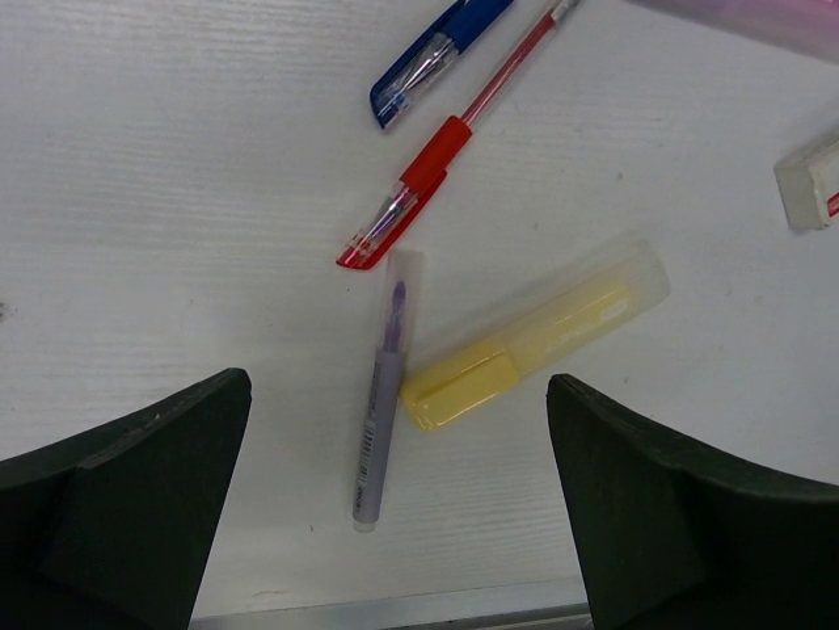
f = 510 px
The white eraser must be brought in line with the gripper. Does it move left or right in the image? Return JSON. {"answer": "left"}
From the red pen located at (417, 184), which vertical direction in the image leads to the blue pen located at (438, 45)? Say up or down. Return JSON. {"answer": "up"}
Relative to the white eraser, is the blue pen located at (438, 45) up or down in the image? Return JSON. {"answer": "up"}
Toward the white eraser: must the blue pen located at (438, 45) shift left or right in the frame? Return JSON. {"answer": "right"}
If the red pen located at (417, 184) were picked up and set down at the white eraser, which way would it have moved across the image: left or right? Return JSON. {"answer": "right"}
